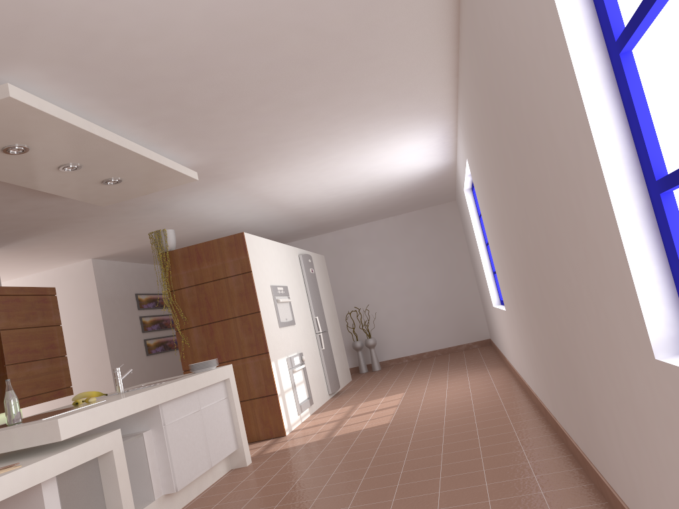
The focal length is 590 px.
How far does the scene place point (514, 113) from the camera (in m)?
2.40

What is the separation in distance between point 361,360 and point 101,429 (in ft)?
21.2

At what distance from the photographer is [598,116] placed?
141cm

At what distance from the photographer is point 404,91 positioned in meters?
4.36

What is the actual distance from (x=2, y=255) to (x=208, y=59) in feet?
15.6

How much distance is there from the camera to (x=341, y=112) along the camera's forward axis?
4511 mm

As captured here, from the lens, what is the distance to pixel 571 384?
2.62 meters

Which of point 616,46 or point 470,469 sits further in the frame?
point 470,469

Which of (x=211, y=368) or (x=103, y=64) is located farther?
(x=211, y=368)

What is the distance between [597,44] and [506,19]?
0.73 m

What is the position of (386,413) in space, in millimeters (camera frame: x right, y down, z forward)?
(445, 1498, 5525)

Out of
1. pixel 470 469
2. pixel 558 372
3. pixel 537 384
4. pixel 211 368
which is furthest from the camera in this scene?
pixel 211 368

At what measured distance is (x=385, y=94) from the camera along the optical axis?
434 centimetres

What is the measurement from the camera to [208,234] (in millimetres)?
8116

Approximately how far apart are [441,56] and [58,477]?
10.8 feet

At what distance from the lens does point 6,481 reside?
2.37 metres

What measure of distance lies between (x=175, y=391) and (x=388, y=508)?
1.62 meters

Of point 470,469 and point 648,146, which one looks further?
point 470,469

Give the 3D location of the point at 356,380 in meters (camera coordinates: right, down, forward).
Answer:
(0.26, 1.93, 9.03)

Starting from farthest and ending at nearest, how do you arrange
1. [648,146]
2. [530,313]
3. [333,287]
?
[333,287] > [530,313] > [648,146]

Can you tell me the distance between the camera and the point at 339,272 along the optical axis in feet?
34.0

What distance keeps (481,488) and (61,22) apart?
2918 millimetres

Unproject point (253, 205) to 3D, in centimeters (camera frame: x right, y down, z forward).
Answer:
(-102, -58, 700)
